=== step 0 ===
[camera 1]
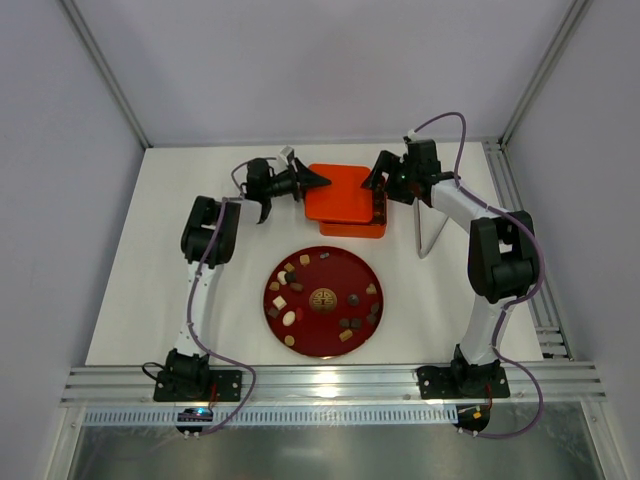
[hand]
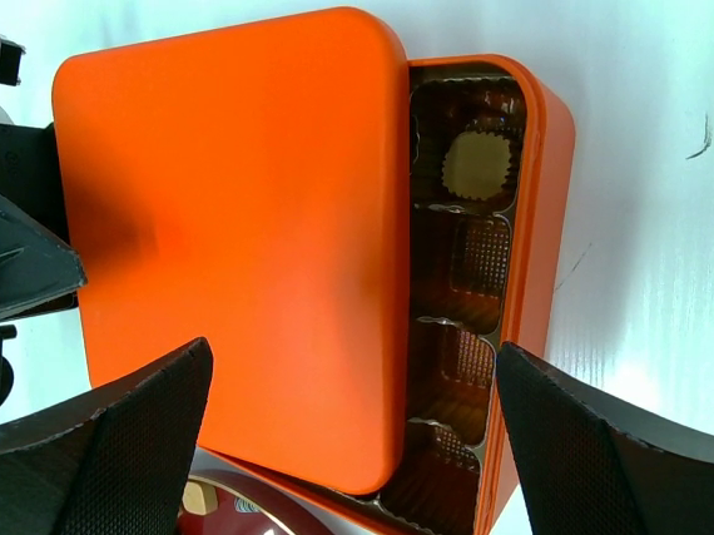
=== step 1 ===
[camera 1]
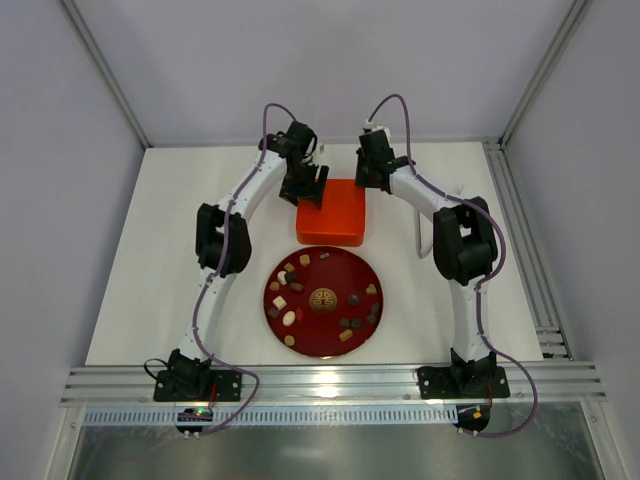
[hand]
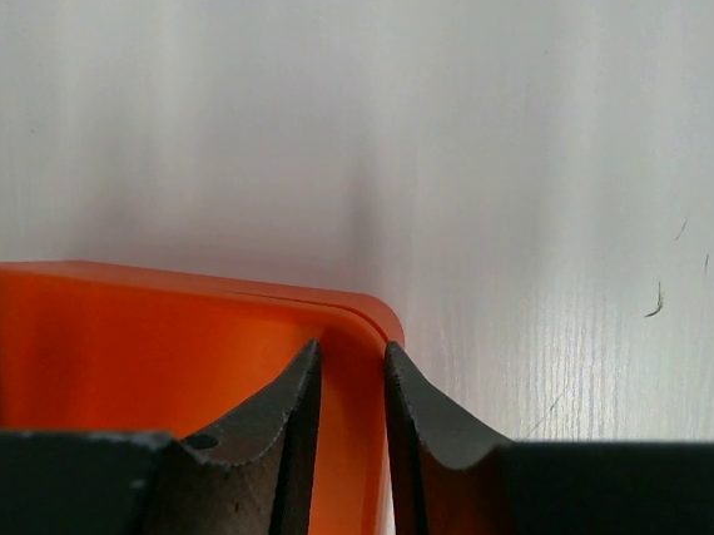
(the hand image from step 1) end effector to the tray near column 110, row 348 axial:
8 millimeters
